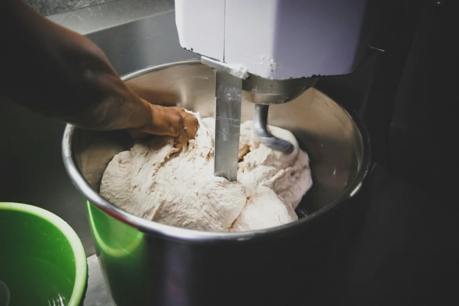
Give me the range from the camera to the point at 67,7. ~93.0 cm.
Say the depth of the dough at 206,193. ~81.9 cm.
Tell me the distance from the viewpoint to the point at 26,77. ~61.2 cm.
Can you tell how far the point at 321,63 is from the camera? ~62.9 cm.
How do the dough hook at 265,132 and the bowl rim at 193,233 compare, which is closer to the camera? The bowl rim.
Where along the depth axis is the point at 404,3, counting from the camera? ~78.2 cm.
